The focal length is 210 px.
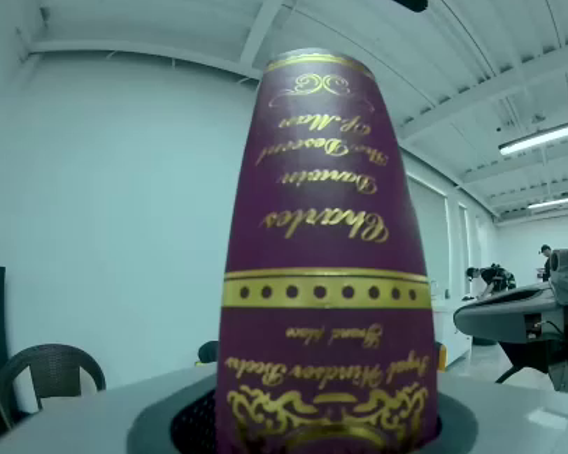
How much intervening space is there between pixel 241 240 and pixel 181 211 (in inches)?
52.70

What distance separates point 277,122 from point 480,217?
5417 millimetres

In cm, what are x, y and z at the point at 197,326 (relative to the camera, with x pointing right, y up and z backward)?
(-52.8, -57.9, -113.9)

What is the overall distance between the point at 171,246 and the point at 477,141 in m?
3.49

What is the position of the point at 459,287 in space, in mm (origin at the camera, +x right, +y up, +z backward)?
(2861, -907, -2669)

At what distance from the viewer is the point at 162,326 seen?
1060mm

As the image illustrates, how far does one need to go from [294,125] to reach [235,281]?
0.06 metres

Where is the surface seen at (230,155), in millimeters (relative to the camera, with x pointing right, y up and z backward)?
(-379, 505, -1470)

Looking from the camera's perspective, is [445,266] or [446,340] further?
[445,266]

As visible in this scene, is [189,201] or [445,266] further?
[445,266]

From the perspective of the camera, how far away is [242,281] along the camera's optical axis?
0.07m

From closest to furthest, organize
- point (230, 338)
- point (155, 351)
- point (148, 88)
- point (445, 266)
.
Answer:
point (230, 338) < point (155, 351) < point (148, 88) < point (445, 266)

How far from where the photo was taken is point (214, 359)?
1037mm

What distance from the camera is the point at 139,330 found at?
1.00 m

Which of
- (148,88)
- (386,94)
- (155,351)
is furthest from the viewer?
(386,94)

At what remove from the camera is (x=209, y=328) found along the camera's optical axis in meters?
1.16

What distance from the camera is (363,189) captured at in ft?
0.22

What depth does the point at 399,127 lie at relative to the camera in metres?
2.18

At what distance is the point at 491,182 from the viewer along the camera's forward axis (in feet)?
9.12

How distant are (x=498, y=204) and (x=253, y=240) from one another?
5.76 meters

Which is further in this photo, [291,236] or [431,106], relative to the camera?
[431,106]

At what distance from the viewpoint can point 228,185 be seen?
142.1cm

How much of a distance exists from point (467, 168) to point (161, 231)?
408.3cm
